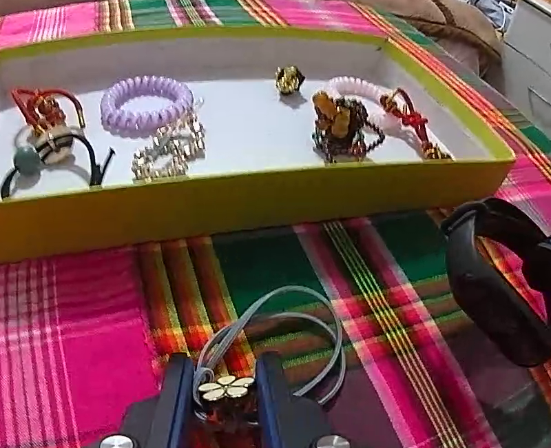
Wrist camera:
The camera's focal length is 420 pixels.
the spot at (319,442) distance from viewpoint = 0.073m
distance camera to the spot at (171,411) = 0.083m
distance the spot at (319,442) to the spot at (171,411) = 0.033m
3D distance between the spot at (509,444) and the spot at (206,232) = 0.148m
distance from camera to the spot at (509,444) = 0.128m
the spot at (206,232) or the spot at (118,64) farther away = the spot at (118,64)
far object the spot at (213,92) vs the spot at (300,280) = the spot at (213,92)
